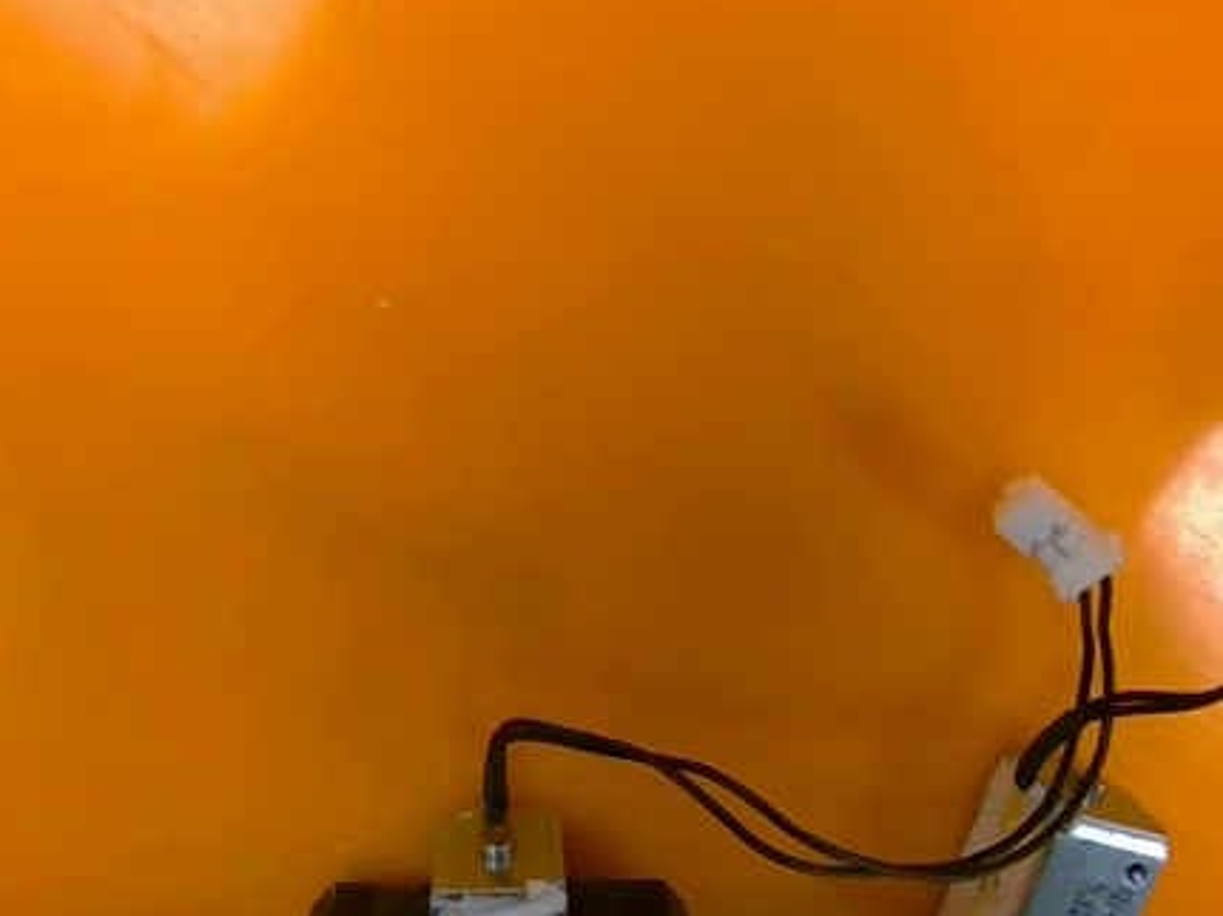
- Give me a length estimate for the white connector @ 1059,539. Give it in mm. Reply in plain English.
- The span of the white connector @ 1059,539 along its longest direction is 10 mm.
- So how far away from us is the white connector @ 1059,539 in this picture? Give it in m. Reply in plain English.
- The white connector @ 1059,539 has a depth from the camera of 0.090 m.
